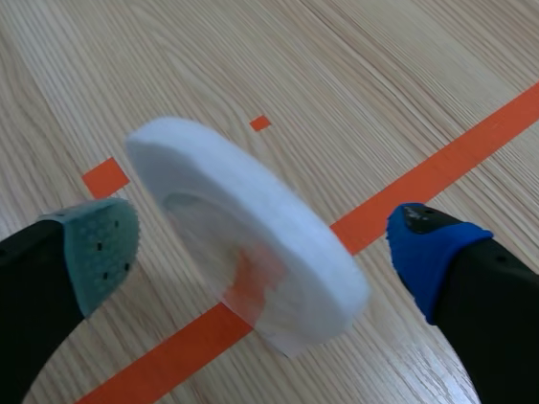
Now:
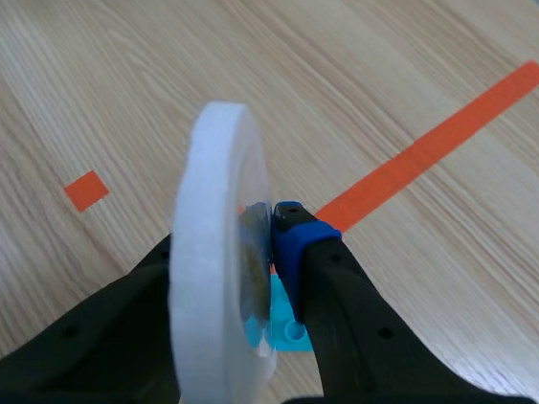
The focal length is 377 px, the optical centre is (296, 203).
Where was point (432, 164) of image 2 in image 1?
[485, 157]
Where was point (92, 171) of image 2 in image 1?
[111, 158]
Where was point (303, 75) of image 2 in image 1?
[341, 56]
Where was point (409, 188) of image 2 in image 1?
[458, 183]
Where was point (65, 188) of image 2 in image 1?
[83, 175]
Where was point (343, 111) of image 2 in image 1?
[385, 96]
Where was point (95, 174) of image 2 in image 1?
[114, 161]
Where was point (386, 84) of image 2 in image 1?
[433, 68]
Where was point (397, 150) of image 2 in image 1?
[445, 141]
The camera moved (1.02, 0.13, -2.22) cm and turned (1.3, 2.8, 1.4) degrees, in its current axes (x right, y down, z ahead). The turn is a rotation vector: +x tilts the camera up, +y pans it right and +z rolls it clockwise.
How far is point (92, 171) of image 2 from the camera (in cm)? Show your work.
Match in image 1: (111, 158)
Lens distortion: small
With the camera's turn undone = (111, 158) rotated by (-1.3, -2.8, -1.4) degrees = (87, 170)
Shift in x = 87 - 92 = -5 px, too small to triangulate
Depth by eye ≈ 22.5 cm
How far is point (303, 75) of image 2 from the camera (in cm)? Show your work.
Match in image 1: (341, 56)
Lens distortion: small
With the camera's turn undone = (341, 56) rotated by (-1.3, -2.8, -1.4) degrees = (319, 66)
Shift in x = 319 - 303 = 16 px
Pixels from centre = 319 - 296 = 23 px
Depth = (focal length * move right - pixels from centre * move ahead) / shift = (377 * 1.02 - 23 * (-2.22)) / 16 = (384.54 - (-51.06)) / 16 = 435.6 / 16 = 27.2 cm
